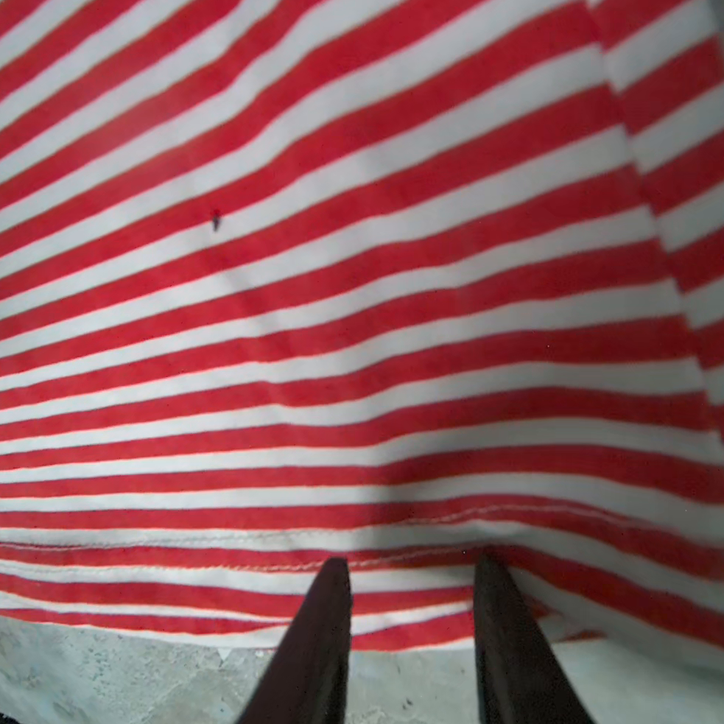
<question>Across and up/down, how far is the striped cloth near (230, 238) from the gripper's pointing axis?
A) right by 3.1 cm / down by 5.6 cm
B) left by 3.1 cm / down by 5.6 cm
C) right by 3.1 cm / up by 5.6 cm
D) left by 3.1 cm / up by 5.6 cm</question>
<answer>D)</answer>
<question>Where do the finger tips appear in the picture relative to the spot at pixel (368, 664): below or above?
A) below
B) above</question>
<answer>B)</answer>
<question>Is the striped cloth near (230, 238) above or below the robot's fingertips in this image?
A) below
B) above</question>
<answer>B)</answer>
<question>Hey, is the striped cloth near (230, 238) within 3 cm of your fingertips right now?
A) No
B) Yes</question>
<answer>A)</answer>
